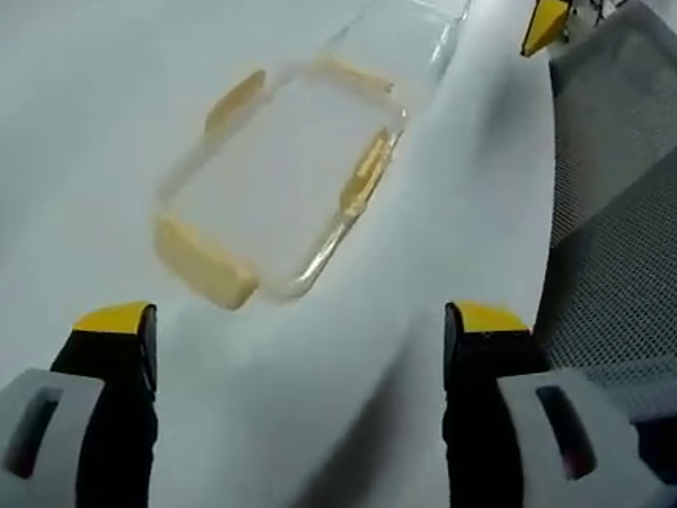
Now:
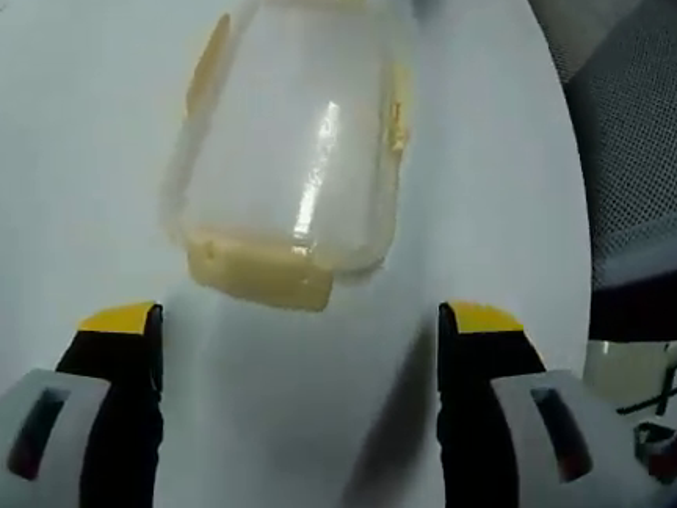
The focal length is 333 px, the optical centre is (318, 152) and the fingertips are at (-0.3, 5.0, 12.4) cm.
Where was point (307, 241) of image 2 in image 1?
[248, 258]
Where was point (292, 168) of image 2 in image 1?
[263, 202]
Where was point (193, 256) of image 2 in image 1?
[158, 230]
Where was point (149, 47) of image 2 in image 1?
[201, 74]
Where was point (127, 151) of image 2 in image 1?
[150, 143]
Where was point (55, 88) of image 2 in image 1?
[120, 76]
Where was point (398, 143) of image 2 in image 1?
[350, 210]
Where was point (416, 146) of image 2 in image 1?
[367, 218]
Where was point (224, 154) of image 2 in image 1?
[218, 174]
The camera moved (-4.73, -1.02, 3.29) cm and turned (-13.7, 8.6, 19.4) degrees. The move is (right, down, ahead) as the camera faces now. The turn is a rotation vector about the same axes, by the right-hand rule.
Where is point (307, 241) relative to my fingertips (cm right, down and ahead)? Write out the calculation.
Same point in image 1: (248, 258)
Lens distortion: small
Without the rotation = (248, 258) rotated by (13.7, -8.6, -19.4) degrees = (226, 203)
Parallax in x = 226 − 307 = -81 px
Pixels from centre = 226 − 318 = -92 px
Depth = (focal length × move right − pixels from centre × move ahead) / parallax = (333 × (-4.73) − (-92) × 3.29) / (-81) = (-1575.09 − (-302.68)) / (-81) = -1272.41 / (-81) = 15.7 cm
Right of the camera = (x − centre x) × depth / focal length = (307 − 318) × 15.7 / 333 = -0.5 cm
Down from the camera = (y − centre y) × depth / focal length = (241 − 152) × 15.7 / 333 = 4.2 cm
Offset = (right, down, depth) − fingertips = (-0.5, 4.2, 15.7) − (-0.3, 5.0, 12.4) = (-0.2, -0.8, 3.3) cm
Between the fingers? no
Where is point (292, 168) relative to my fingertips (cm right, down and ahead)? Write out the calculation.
Same point in image 1: (263, 202)
Lens distortion: small
Without the rotation = (263, 202) rotated by (13.7, -8.6, -19.4) degrees = (219, 148)
Parallax in x = 219 − 292 = -73 px
Pixels from centre = 219 − 318 = -99 px
Depth = (focal length × move right − pixels from centre × move ahead) / parallax = (333 × (-4.73) − (-99) × 3.29) / (-73) = (-1575.09 − (-325.71)) / (-73) = -1249.38 / (-73) = 17.1 cm
Right of the camera = (x − centre x) × depth / focal length = (292 − 318) × 17.1 / 333 = -1.3 cm
Down from the camera = (y − centre y) × depth / focal length = (168 − 152) × 17.1 / 333 = 0.8 cm
Offset = (right, down, depth) − fingertips = (-1.3, 0.8, 17.1) − (-0.3, 5.0, 12.4) = (-1.0, -4.2, 4.7) cm
Between the fingers? no
